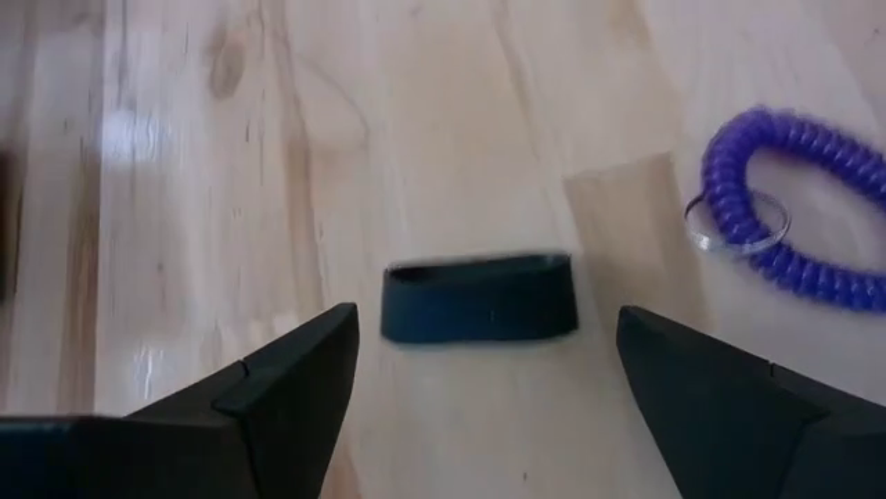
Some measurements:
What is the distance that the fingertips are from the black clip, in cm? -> About 1.0 centimetres from the black clip.
